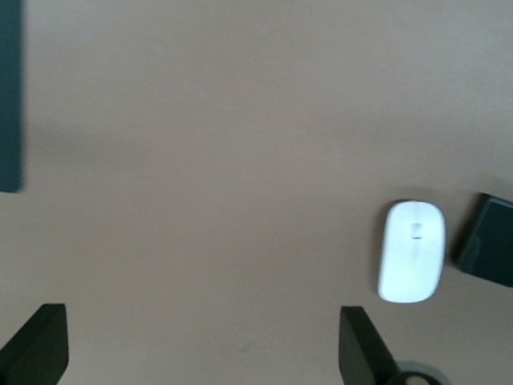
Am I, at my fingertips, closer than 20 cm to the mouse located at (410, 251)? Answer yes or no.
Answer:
No.
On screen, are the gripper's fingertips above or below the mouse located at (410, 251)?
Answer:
Below.
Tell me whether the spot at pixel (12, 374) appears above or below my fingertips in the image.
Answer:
Below.
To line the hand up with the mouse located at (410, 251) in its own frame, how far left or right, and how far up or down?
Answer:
Right by 18.7 cm, down by 5.9 cm.
